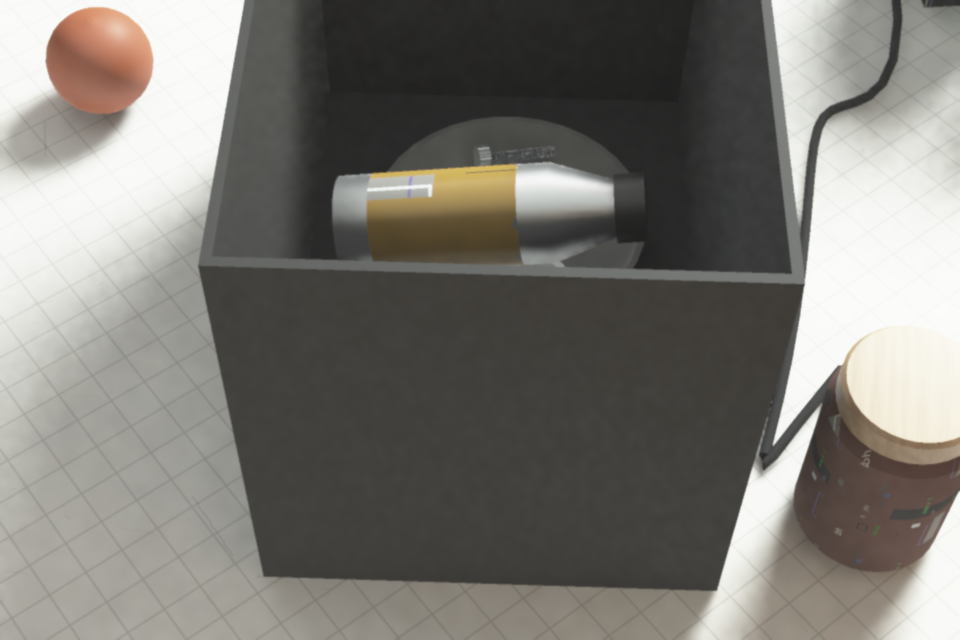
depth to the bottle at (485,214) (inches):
26.3
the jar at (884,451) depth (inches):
24.7
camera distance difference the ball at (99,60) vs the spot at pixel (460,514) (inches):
6.8
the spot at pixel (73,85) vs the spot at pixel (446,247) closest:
spot at pixel (446,247)
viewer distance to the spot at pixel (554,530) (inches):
25.9
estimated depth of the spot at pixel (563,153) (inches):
32.0
